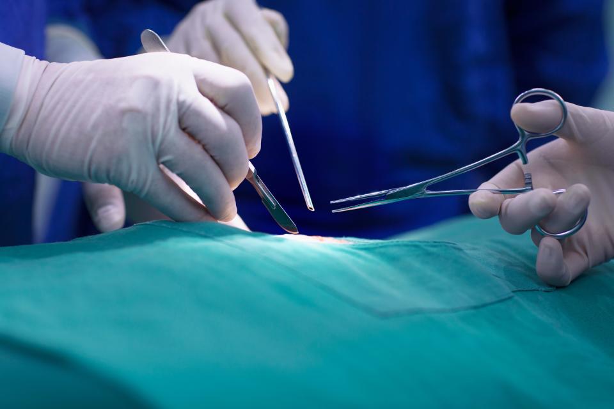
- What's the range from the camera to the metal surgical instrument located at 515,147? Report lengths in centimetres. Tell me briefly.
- The depth of the metal surgical instrument located at 515,147 is 48.0 centimetres.
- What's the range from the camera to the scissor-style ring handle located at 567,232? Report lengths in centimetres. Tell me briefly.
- The depth of the scissor-style ring handle located at 567,232 is 46.8 centimetres.
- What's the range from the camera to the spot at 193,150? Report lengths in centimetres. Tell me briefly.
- The depth of the spot at 193,150 is 45.5 centimetres.
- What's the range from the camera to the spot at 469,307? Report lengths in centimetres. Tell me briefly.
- The depth of the spot at 469,307 is 40.7 centimetres.
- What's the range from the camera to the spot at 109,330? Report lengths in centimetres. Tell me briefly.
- The depth of the spot at 109,330 is 34.2 centimetres.
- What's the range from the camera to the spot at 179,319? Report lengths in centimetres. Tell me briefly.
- The depth of the spot at 179,319 is 35.0 centimetres.
